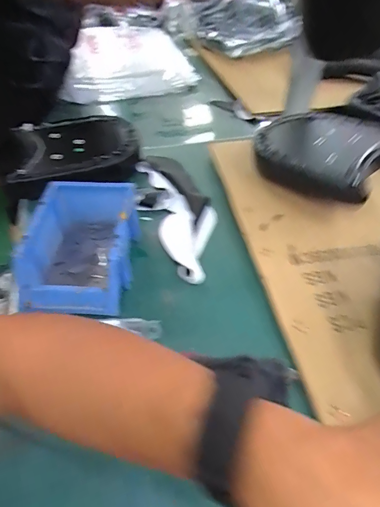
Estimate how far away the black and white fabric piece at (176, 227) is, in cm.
55.1
